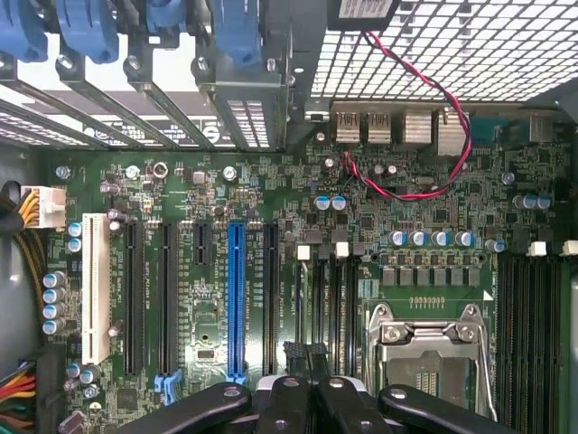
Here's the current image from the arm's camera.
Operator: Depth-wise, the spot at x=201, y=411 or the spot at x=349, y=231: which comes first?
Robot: the spot at x=201, y=411
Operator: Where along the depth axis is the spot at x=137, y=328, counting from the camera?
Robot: 8.3 inches
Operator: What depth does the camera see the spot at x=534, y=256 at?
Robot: 8.0 inches
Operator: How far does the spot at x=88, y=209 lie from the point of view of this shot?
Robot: 8.4 inches
